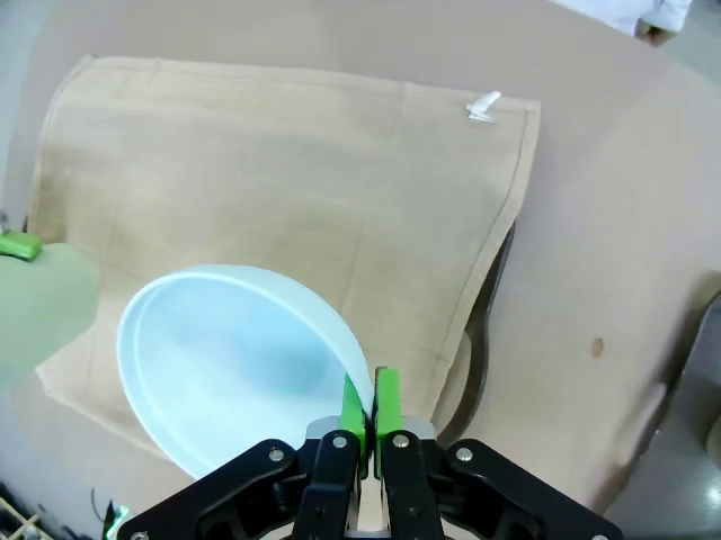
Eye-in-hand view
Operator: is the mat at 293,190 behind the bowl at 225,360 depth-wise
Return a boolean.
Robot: true
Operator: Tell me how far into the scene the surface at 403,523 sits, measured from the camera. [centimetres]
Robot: Roughly 7.7 cm from the viewpoint.
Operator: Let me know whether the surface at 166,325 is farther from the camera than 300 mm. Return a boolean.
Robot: false
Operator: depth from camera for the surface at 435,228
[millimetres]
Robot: Depth: 259 mm.
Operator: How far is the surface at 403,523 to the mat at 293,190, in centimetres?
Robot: It's about 23.9 cm.
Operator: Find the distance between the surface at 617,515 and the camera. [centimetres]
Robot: Estimated at 26.6 cm.
